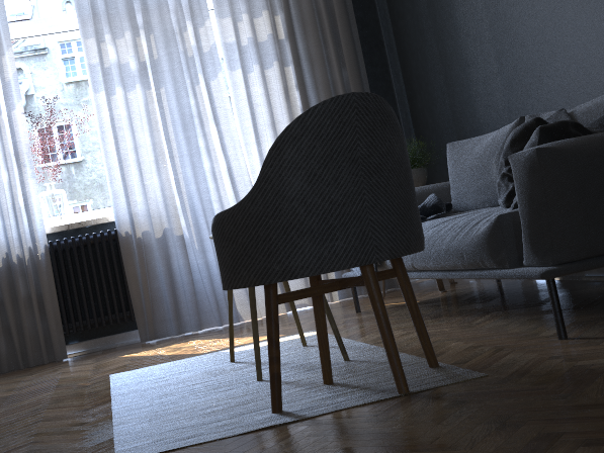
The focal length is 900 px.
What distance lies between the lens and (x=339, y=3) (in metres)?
5.99

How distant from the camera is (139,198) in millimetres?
5680

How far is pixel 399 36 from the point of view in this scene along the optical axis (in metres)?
6.00

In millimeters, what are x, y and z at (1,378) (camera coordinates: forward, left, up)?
(5103, 1725, -874)

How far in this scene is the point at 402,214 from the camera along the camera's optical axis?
249 cm

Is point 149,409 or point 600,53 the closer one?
point 149,409

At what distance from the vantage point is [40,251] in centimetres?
549

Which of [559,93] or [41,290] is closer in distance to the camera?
[559,93]

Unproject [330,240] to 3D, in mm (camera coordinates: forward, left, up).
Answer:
(2376, -74, -36)

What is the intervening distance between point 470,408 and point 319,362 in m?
1.21

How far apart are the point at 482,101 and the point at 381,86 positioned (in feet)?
4.44

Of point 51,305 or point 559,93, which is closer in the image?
point 559,93

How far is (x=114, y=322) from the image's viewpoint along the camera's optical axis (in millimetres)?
5669

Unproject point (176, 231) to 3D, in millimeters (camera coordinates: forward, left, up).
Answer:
(5663, 796, -29)

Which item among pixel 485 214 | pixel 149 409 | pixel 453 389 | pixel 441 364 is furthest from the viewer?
pixel 485 214

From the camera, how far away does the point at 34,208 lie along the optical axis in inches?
217

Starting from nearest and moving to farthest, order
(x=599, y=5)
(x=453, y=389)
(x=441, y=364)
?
1. (x=453, y=389)
2. (x=441, y=364)
3. (x=599, y=5)

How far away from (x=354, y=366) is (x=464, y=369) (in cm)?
53

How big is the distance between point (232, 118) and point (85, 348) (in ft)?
5.76

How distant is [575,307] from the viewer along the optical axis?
343 centimetres

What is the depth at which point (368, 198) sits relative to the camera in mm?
2412

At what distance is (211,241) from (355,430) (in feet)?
12.1

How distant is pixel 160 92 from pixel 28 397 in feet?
7.90
